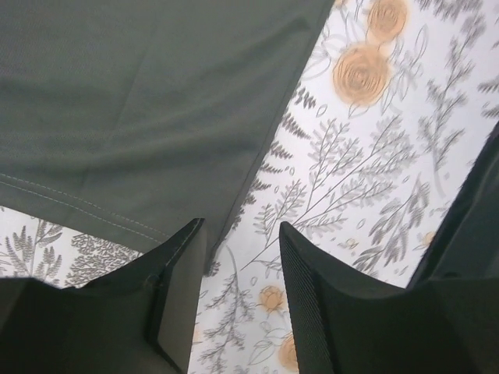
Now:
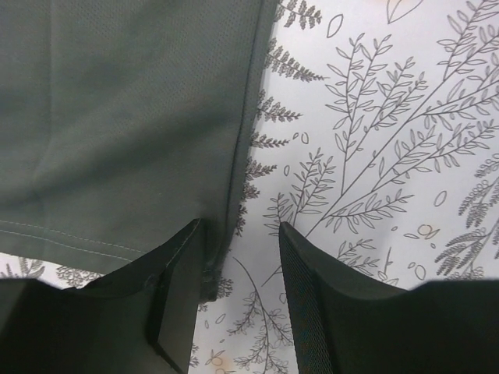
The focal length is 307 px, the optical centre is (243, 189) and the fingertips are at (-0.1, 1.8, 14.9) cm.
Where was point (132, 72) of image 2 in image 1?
[194, 101]
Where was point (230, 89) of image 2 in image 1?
[258, 130]
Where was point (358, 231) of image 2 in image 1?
[312, 237]
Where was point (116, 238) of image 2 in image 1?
[139, 217]
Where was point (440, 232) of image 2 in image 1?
[358, 245]
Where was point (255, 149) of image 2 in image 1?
[260, 171]
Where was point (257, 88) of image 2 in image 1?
[273, 134]
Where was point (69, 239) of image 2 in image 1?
[98, 211]
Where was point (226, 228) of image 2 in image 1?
[227, 222]
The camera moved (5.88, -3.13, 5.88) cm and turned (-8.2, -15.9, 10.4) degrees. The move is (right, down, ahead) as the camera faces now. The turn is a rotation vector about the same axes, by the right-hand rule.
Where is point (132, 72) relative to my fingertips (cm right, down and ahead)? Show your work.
In image 1: (194, 101)
Lens distortion: small
With the camera's turn undone = (194, 101) rotated by (8.2, 15.9, -10.4) degrees = (259, 56)
Shift in x = 259 - 132 = 127 px
Pixels from centre = 259 - 243 = 16 px
Depth = (focal length * move right - pixels from centre * move ahead) / shift = (307 * 5.88 - 16 * 5.88) / 127 = (1805.16 - 94.08) / 127 = 1711.08 / 127 = 13.5 cm
Right of the camera = (x - centre x) * depth / focal length = (132 - 243) * 13.5 / 307 = -4.9 cm
Down from the camera = (y - centre y) * depth / focal length = (72 - 189) * 13.5 / 307 = -5.1 cm
From the fingertips = (right, down, depth) - fingertips = (-4.9, -5.1, 13.5) - (-0.1, 1.8, 14.9) = (-4.8, -6.9, -1.4) cm
Is that point where the fingertips would close? no
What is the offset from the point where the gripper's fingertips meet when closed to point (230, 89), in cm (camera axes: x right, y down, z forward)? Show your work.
In image 1: (258, 130)
Lens distortion: small
With the camera's turn undone = (258, 130) rotated by (8.2, 15.9, -10.4) degrees = (332, 68)
Shift in x = 332 - 230 = 102 px
Pixels from centre = 332 - 243 = 89 px
Depth = (focal length * move right - pixels from centre * move ahead) / shift = (307 * 5.88 - 89 * 5.88) / 102 = (1805.16 - 523.32) / 102 = 1281.84 / 102 = 12.6 cm
Right of the camera = (x - centre x) * depth / focal length = (230 - 243) * 12.6 / 307 = -0.5 cm
Down from the camera = (y - centre y) * depth / focal length = (89 - 189) * 12.6 / 307 = -4.1 cm
From the fingertips = (right, down, depth) - fingertips = (-0.5, -4.1, 12.6) - (-0.1, 1.8, 14.9) = (-0.4, -5.9, -2.3) cm
Is that point where the fingertips would close? no
